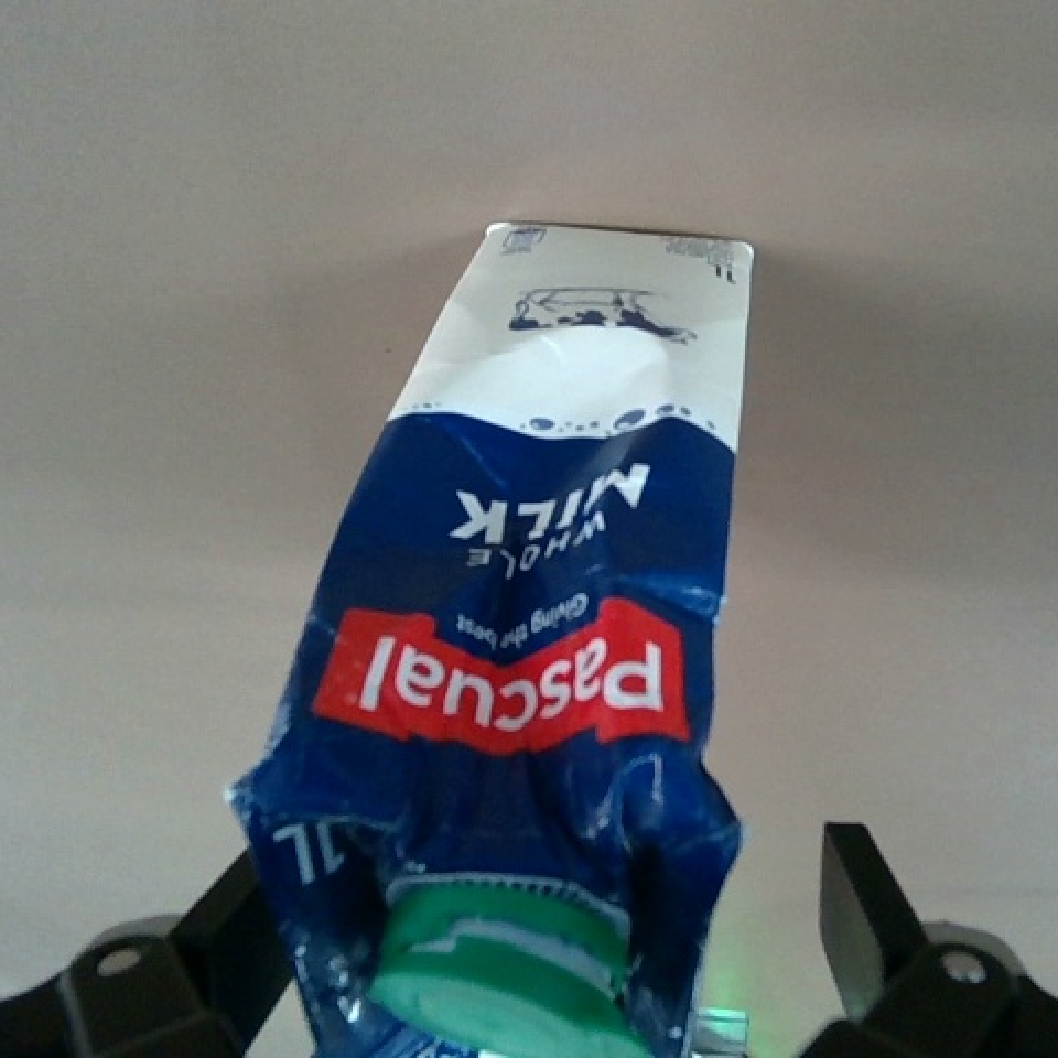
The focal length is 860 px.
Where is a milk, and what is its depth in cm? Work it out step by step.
Position in the image: (556, 594)
Endpoints: (303, 637), (713, 645)
Apparent size = √((713 - 303)² + (645 - 637)²) = 410 px
Physical size ≈ 5.5 cm
Distance from the camera = focal length · physical size / apparent size = 860 · 5.5 / 410 = 11.5 cm
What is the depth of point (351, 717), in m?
0.105
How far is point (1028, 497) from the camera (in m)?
0.282
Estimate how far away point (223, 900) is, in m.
0.121
